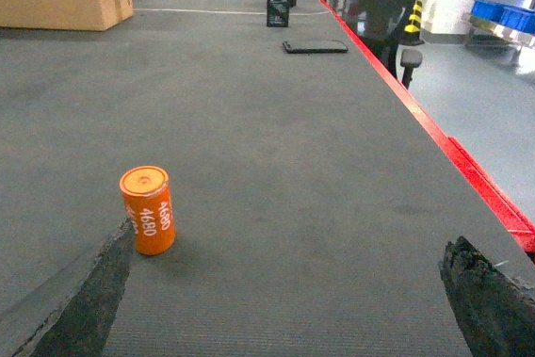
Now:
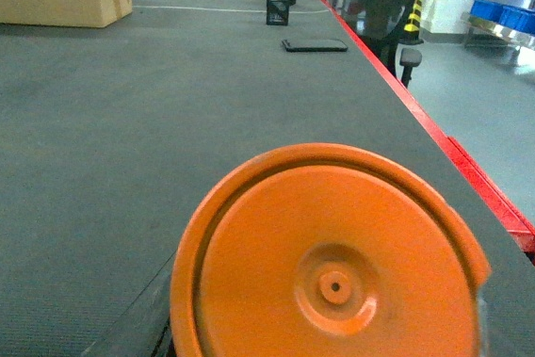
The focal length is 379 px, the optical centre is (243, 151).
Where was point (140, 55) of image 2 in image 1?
[141, 57]
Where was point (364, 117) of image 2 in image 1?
[364, 118]
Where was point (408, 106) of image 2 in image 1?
[408, 107]
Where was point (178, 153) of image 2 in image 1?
[179, 154]
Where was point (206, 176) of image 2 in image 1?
[207, 178]
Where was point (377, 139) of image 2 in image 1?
[377, 140]
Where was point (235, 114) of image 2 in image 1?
[236, 116]
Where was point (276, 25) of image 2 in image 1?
[276, 27]
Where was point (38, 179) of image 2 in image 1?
[39, 181]
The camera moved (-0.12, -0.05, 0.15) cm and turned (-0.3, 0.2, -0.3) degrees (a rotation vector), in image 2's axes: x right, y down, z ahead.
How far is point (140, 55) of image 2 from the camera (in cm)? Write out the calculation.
In image 1: (141, 57)
Lens distortion: small
Corrected for the turn = (141, 57) rotated by (0.3, -0.2, 0.3) degrees = (140, 54)
Shift in y = 54 - 55 = -1 px, too small to triangulate
Estimated depth ~ 95.2 cm
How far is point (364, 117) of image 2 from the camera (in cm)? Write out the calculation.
In image 1: (364, 118)
Lens distortion: small
Corrected for the turn = (364, 118) rotated by (0.3, -0.2, 0.3) degrees = (363, 117)
Shift in x = 363 - 364 = -1 px, too small to triangulate
Estimated depth ~ 68.6 cm
